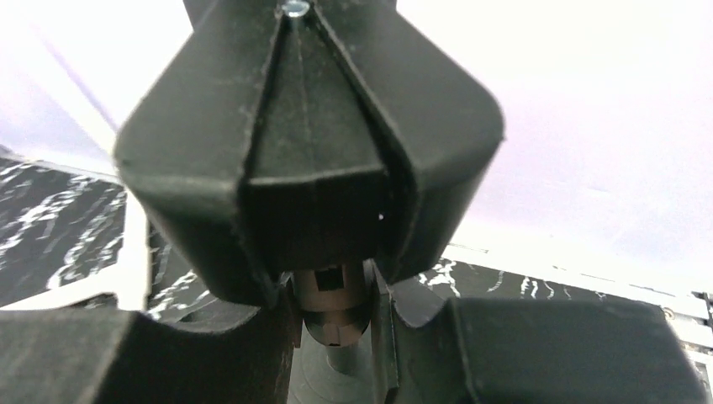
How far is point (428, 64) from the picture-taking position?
60mm

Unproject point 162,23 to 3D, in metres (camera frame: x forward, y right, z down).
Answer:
(0.347, -0.187, -0.175)

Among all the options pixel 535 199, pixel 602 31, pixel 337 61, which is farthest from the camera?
pixel 535 199

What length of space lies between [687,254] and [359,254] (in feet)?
1.373

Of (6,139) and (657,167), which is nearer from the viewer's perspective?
(657,167)

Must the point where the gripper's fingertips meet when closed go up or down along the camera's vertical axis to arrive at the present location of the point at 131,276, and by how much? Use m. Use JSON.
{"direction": "down", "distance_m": 0.068}

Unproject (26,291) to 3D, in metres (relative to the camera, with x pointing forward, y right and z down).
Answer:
(0.484, -0.444, 0.115)

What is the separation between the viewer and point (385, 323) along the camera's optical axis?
6.6 centimetres

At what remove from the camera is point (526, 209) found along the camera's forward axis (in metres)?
0.368

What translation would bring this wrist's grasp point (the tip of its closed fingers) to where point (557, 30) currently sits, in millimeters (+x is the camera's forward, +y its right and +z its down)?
(89, 140, -133)

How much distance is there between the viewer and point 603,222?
348mm

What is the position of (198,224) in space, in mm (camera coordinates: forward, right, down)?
(48, -21, 2)

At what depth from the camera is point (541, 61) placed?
10.09 inches

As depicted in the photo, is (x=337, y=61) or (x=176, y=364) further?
(x=337, y=61)

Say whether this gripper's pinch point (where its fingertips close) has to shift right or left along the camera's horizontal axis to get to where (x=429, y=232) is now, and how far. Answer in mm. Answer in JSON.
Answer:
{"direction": "right", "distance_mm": 19}

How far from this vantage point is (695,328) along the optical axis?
0.360 meters

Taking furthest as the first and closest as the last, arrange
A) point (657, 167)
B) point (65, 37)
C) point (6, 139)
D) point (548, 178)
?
1. point (6, 139)
2. point (65, 37)
3. point (548, 178)
4. point (657, 167)

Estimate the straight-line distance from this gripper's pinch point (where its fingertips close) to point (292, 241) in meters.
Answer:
0.092

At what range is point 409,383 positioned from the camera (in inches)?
2.28

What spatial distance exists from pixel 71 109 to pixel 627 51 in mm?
586

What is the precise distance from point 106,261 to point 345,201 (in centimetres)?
56.8

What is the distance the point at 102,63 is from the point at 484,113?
507 millimetres

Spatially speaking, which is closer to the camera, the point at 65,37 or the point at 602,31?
the point at 602,31

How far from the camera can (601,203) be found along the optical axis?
330 millimetres

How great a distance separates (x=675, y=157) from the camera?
0.275m

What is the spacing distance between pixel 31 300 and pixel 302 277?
528 millimetres

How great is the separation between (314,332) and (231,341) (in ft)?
0.220
